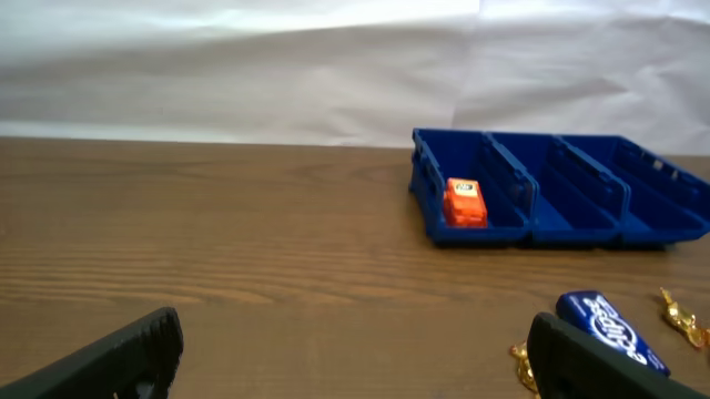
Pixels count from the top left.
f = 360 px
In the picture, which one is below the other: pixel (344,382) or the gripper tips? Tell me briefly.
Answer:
In the picture, pixel (344,382) is below the gripper tips.
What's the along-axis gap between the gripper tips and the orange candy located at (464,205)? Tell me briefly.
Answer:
285 mm along the approach axis.
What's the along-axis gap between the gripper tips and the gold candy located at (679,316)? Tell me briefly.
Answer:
Roughly 184 mm.
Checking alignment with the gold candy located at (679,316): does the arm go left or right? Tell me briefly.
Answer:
Right!
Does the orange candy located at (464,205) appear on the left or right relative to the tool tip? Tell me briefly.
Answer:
Right.
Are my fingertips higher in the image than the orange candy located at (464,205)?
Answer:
No.
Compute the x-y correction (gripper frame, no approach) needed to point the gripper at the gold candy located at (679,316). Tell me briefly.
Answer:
The gripper should go 282 mm right and 158 mm down.
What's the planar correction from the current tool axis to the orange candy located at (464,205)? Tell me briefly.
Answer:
Move 109 mm right and 106 mm down.
